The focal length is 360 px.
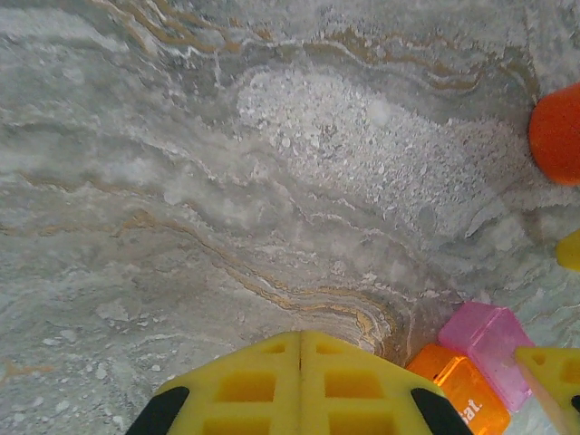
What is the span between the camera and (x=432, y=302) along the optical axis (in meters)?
0.167

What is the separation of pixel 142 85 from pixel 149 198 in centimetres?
4.3

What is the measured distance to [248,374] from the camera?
6.7 centimetres

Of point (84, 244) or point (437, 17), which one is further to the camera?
point (437, 17)

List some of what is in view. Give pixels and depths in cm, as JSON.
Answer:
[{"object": "orange pill bottle", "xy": [557, 131], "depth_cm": 17.4}]

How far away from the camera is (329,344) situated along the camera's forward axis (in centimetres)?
7.7

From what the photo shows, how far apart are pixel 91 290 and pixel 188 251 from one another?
0.118 feet

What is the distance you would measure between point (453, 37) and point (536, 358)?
153mm

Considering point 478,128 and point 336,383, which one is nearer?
point 336,383

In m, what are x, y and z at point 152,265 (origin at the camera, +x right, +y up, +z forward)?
(-0.053, -0.018, 0.132)

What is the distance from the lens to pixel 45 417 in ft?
0.393

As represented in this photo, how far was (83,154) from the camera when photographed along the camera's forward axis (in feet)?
0.418

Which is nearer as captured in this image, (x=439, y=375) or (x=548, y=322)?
(x=439, y=375)

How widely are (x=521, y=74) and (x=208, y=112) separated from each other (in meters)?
0.169

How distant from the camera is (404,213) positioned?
0.541ft

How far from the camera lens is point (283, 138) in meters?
0.150

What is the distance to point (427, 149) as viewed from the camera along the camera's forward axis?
170 millimetres

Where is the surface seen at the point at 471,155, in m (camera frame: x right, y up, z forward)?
(0.089, 0.032, 0.178)
